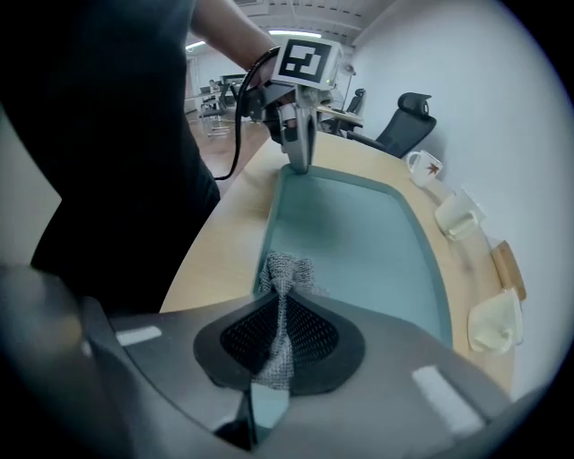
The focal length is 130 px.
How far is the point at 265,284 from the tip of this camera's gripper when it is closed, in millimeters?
17

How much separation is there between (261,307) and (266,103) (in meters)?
0.22

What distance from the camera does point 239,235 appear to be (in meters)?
0.14

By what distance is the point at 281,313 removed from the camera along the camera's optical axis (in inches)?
3.89

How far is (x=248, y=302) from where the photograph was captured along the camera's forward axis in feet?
0.28

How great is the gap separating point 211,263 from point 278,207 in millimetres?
102

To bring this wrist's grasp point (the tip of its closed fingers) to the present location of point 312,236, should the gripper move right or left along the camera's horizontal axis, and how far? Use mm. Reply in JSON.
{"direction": "right", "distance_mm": 38}

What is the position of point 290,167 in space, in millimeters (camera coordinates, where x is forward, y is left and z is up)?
(213, -7, 98)

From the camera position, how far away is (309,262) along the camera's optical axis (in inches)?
5.19

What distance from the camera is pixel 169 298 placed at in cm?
9.4

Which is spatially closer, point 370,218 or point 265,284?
point 265,284

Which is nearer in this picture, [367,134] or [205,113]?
[367,134]

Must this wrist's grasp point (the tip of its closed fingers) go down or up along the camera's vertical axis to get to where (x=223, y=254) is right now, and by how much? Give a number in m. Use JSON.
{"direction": "up", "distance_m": 0.024}

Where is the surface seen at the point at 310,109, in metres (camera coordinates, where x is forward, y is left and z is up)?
(0.169, -0.038, 0.180)

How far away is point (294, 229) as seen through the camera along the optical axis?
0.16 meters

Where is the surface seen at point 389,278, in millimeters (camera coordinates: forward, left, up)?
(130, -122, -61)

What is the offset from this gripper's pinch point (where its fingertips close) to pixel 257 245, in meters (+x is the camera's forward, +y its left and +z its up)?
(0.033, 0.023, 0.033)

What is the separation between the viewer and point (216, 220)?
0.15 meters

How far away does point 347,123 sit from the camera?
42.32 inches

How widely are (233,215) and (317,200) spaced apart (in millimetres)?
117

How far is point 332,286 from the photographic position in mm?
121

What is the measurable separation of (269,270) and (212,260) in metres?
0.06

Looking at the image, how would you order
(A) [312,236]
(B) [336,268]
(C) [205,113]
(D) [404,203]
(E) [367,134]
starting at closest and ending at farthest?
1. (B) [336,268]
2. (A) [312,236]
3. (D) [404,203]
4. (E) [367,134]
5. (C) [205,113]

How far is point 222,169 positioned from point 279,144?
60.39 inches

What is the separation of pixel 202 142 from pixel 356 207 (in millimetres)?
2819

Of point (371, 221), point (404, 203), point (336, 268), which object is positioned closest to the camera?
point (336, 268)

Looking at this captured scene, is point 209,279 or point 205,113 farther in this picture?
point 205,113
